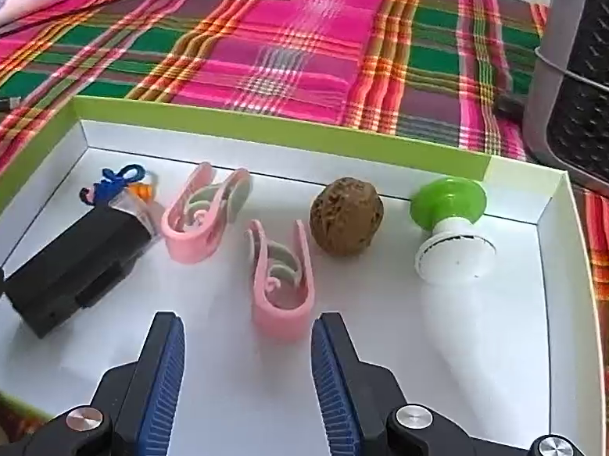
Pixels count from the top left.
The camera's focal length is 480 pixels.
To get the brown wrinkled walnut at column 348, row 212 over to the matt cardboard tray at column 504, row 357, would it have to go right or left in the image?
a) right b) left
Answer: a)
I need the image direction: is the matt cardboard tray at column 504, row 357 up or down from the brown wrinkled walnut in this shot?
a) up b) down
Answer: b)
